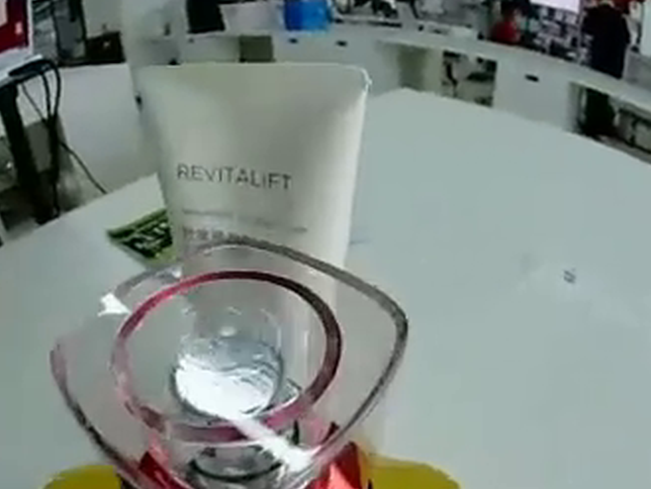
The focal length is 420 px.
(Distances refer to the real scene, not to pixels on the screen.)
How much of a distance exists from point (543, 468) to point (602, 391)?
8.5 centimetres

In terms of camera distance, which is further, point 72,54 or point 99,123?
point 72,54

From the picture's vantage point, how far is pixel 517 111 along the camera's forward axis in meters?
1.94

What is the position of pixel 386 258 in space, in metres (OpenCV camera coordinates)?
(0.052, 0.011, 0.352)

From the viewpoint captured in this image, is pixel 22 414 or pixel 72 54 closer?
pixel 22 414

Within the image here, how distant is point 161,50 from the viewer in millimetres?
3917

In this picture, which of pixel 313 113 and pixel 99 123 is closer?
pixel 313 113

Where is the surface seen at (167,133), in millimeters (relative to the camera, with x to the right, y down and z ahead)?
(-40, -29, 100)

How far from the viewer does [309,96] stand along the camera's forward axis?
0.283 feet

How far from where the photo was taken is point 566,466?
0.19m

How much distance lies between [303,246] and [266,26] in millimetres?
3372

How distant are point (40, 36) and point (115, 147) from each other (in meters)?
4.09

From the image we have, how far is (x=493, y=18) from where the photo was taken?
469.3cm

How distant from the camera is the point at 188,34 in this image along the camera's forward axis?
324.1 centimetres

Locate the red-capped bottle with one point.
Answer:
[234, 406]

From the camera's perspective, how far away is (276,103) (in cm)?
8.9

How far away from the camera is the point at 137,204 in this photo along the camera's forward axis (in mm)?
441

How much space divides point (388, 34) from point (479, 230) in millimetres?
2700
